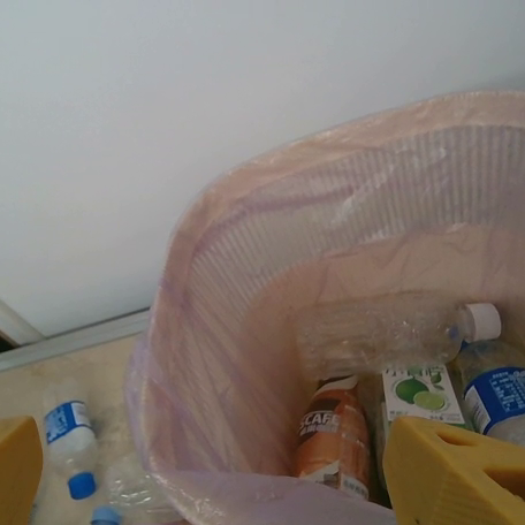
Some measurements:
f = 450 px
Which answer, left or right, is the true side of the gripper where the blue label located at (511, 409) sits in the camera view?
Answer:
Right.
On a slide of this picture viewed from its reverse side, which way from the green lime label located at (416, 397) is the blue label located at (511, 409), right or left?
Answer:
Left.
Going straight to the white cap located at (482, 321) from the brown-orange bottle located at (333, 443), does the wrist move toward the image's right or left side?
Answer:
Right.
Which direction, left or right as seen by the camera, moves the green lime label located at (416, 397) horizontally farther from the brown-orange bottle located at (333, 443)?
Answer:
Right.
